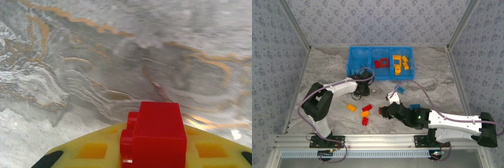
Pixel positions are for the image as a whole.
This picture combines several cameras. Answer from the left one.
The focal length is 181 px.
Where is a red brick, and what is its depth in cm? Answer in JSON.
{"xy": [158, 139], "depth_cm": 6.3}
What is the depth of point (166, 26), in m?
0.098
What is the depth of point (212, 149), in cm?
7.0
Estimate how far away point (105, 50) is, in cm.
9.9
